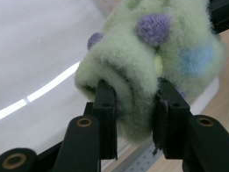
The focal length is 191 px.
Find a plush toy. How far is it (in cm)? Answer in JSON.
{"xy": [151, 56], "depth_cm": 9.3}
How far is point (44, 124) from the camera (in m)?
0.187
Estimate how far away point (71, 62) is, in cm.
22.3
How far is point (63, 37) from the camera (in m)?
0.232
